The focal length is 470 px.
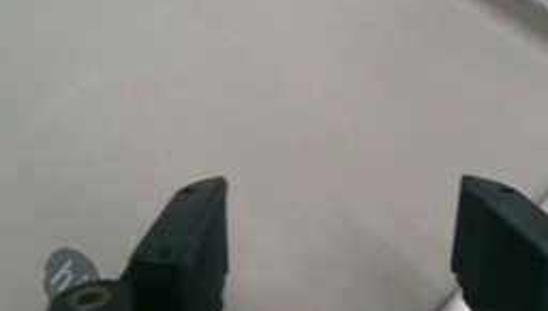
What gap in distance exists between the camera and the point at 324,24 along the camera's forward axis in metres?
0.184

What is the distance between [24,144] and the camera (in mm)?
189

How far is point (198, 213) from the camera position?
0.084 m

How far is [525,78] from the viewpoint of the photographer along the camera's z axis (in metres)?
0.159

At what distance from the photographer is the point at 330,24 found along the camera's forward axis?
0.602ft

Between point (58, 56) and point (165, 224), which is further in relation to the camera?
point (58, 56)

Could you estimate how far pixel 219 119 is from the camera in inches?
6.89

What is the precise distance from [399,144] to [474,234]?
2.86 inches

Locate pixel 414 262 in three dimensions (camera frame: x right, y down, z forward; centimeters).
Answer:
(4.4, 3.3, 14.1)

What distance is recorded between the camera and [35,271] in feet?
0.541

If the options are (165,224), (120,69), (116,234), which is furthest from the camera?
(120,69)

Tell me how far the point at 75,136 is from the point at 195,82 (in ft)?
0.167

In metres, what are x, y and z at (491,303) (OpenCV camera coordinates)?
(0.040, 0.027, 0.081)

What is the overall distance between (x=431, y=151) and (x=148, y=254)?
112 millimetres

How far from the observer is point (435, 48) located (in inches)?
6.72

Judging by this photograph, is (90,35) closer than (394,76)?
No

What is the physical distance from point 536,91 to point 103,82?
16.2 centimetres
